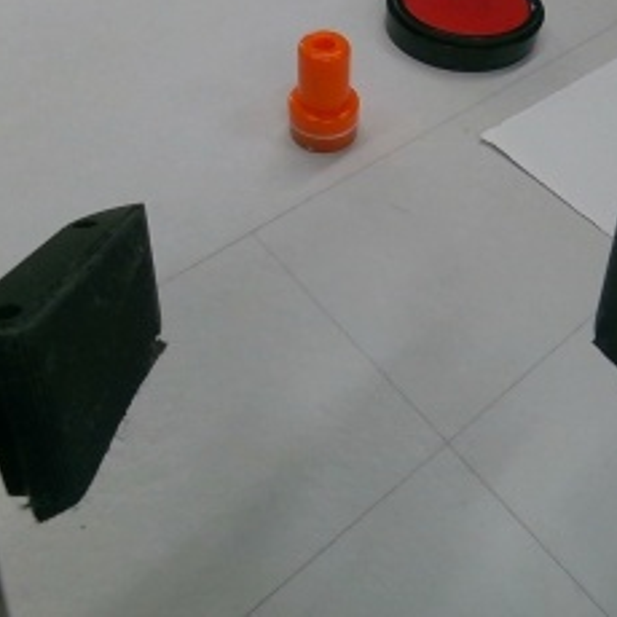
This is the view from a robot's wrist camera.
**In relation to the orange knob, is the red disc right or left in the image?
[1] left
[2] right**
2

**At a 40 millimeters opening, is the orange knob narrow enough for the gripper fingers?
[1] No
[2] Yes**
2

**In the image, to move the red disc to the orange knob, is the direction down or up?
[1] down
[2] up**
1

